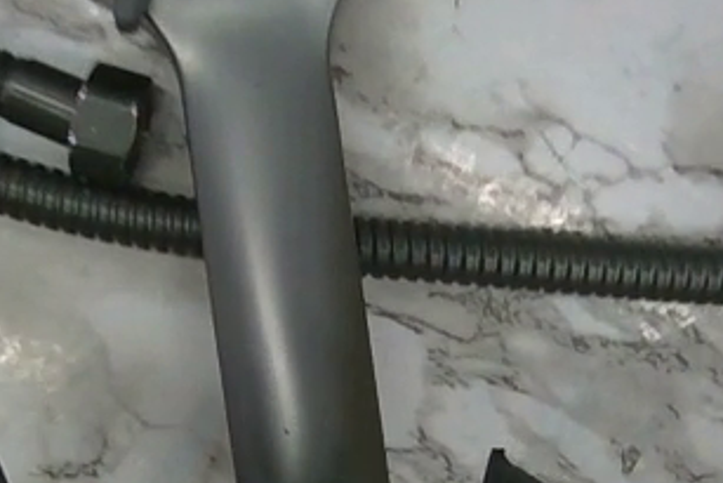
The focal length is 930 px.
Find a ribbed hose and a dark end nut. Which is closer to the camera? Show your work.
Ribbed hose: at (406, 250), depth ≈ 20.7 cm
Dark end nut: at (114, 114), depth ≈ 18.6 cm
Compare the depths: 18.6 < 20.7
Answer: dark end nut
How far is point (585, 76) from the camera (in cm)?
20.8
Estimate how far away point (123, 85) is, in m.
0.188
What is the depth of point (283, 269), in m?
0.181
